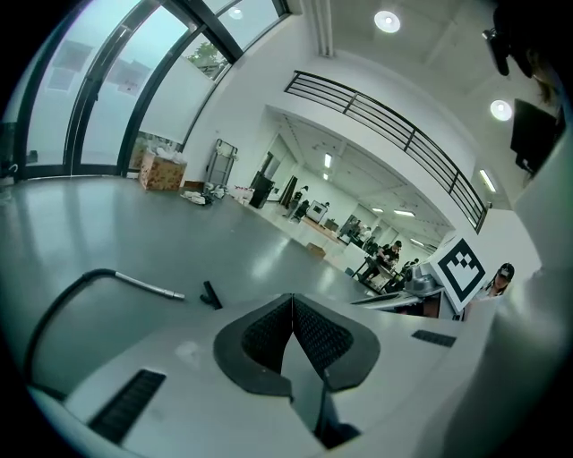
**Quick one: depth of the black railing @ (384, 124) (m)?**
2.06 meters.

**Quick one: depth of the surface at (239, 226) (m)?**
2.02 meters.

**Quick one: depth of the surface at (314, 207) (m)?**
3.28 meters.

**Quick one: depth of the surface at (370, 182) (m)?**
3.97 meters.

**Quick one: depth of the surface at (332, 286) (m)?**
1.91 meters.

**Quick one: depth of the surface at (312, 224) (m)?**
3.01 meters.

